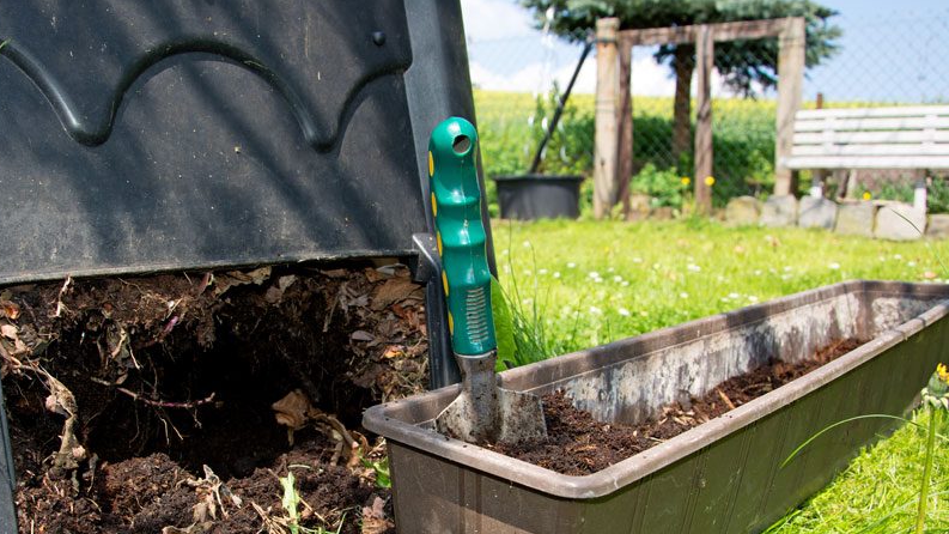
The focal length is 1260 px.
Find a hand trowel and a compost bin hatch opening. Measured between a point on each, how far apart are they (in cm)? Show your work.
Hand trowel: pixel (470, 297), depth ~ 90.8 cm
Compost bin hatch opening: pixel (184, 369), depth ~ 102.6 cm
Gap in the image plane ~ 22.8 cm
Depth gap = 102.6 - 90.8 = 11.8 cm
Total distance = sqrt(gap in the image plane**2 + depth gap**2) = sqrt(22.8**2 + 11.8**2) = 25.7 cm
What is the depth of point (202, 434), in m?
1.039
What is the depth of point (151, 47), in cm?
91.2
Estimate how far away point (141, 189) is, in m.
0.912
